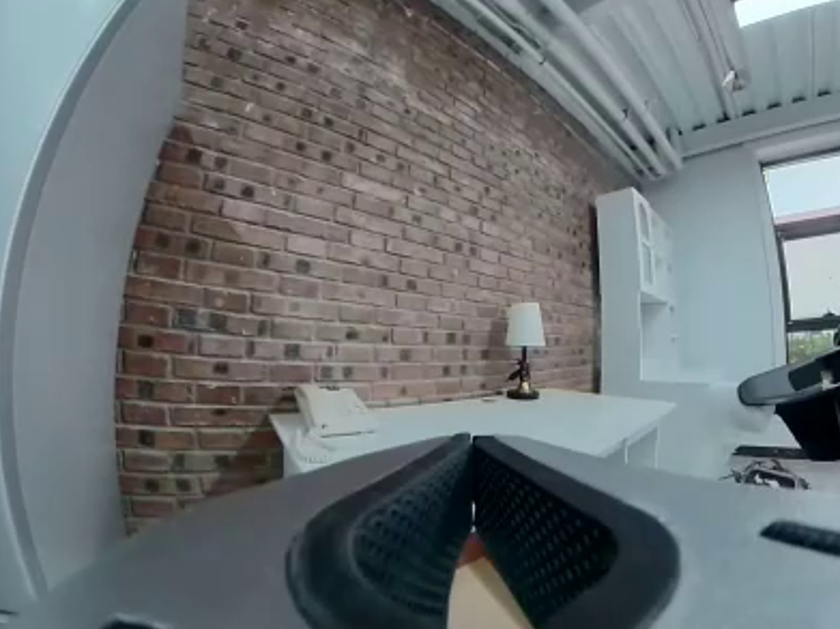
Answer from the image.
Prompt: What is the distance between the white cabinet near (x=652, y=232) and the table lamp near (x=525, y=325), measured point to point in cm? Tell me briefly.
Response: 139.8 centimetres or so.

